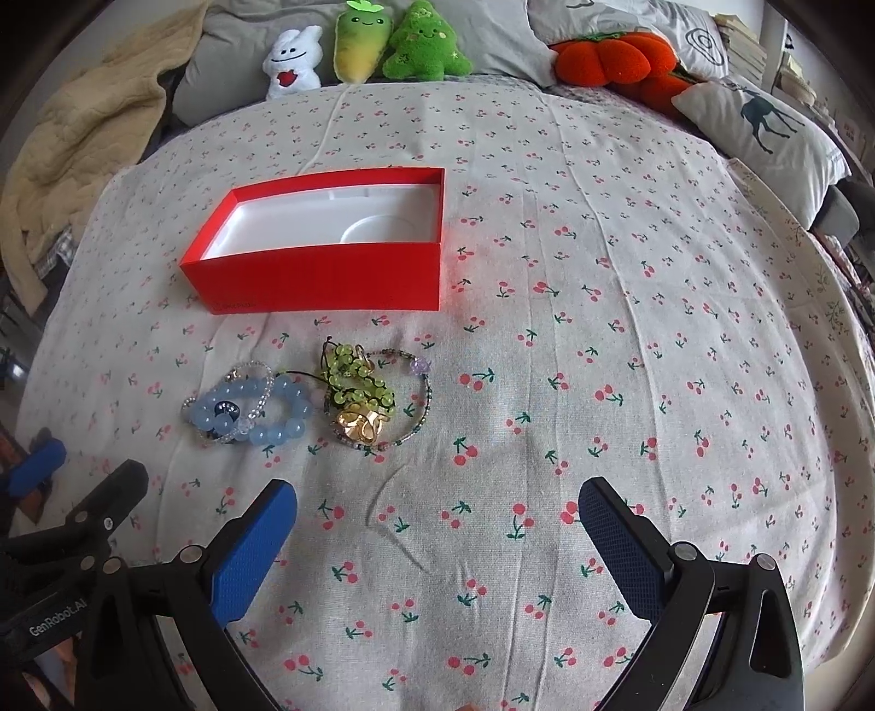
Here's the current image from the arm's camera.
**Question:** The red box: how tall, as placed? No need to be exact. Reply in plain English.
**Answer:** The red box stands 54mm high.

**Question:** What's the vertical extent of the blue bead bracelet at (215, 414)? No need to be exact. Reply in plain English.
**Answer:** The blue bead bracelet at (215, 414) rises 16mm from the bed.

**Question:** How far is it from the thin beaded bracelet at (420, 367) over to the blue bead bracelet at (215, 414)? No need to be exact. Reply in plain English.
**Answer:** The 3D distance between the thin beaded bracelet at (420, 367) and the blue bead bracelet at (215, 414) comes to 122mm.

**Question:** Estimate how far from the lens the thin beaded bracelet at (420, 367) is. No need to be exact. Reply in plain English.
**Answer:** The camera sees the thin beaded bracelet at (420, 367) at a depth of 190mm.

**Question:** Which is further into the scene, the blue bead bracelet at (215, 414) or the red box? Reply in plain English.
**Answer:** Ranking the blue bead bracelet at (215, 414) and the red box by depth, the farther comes out as the red box.

